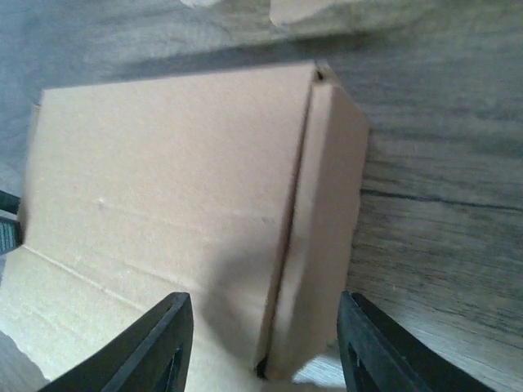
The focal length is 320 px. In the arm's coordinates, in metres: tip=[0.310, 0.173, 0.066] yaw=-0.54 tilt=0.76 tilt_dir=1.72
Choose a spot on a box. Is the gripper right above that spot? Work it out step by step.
Box: at (209, 185)
Going straight down, the gripper lands at: (265, 311)
Gap right in the picture ~ -0.020 m
Gap up in the picture ~ 0.039 m
Picture right, in the arm's axes = (cos(yaw), sin(yaw)) = (cos(-0.54), sin(-0.54)) = (0.858, -0.514)
Picture up, in the arm's axes = (-sin(yaw), cos(yaw)) = (0.514, 0.858)
Move = gap right * picture right + gap up * picture up = -0.020 * (0.858, -0.514) + 0.039 * (0.514, 0.858) = (0.003, 0.044) m
Goal = tip + move = (0.310, 0.173) + (0.003, 0.044) = (0.313, 0.217) m
Distance to move = sqrt(0.003**2 + 0.044**2) = 0.044 m
Lined up (within 0.02 m)? 0.044 >= 0.02, so no
